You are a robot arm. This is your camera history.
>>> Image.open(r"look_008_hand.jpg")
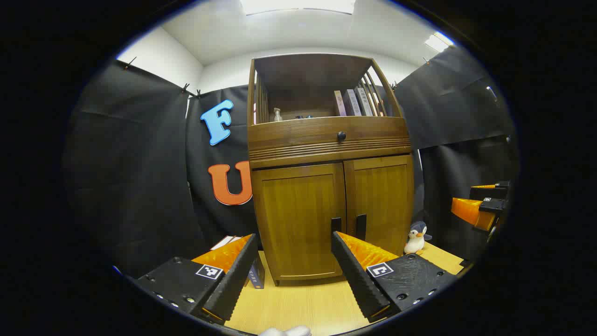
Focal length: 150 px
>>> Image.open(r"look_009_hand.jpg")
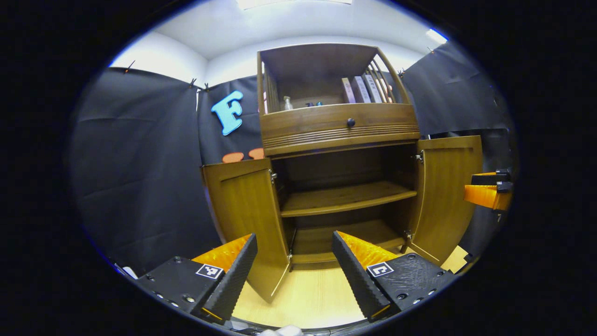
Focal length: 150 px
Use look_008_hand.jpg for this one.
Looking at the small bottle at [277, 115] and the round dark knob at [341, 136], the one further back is the small bottle.
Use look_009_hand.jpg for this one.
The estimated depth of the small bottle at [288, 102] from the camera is 759 mm.
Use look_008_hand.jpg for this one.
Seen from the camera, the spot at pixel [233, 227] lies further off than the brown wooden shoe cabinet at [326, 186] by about 402 mm.
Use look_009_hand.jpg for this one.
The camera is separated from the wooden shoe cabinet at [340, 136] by 411 mm.
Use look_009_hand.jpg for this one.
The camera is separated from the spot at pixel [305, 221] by 791 mm.
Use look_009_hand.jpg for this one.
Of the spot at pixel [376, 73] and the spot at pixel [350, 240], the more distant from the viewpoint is the spot at pixel [376, 73].
